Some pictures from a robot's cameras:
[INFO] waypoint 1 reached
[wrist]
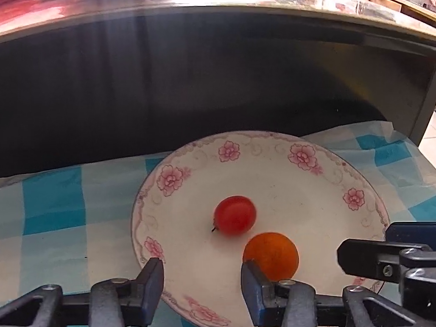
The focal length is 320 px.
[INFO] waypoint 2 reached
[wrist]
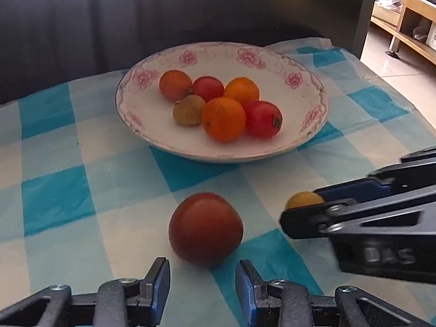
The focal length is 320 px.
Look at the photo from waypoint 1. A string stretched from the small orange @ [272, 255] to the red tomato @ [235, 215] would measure 5 centimetres.
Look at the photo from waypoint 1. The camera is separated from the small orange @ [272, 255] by 18 centimetres.
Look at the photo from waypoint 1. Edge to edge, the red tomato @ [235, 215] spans 3 centimetres.
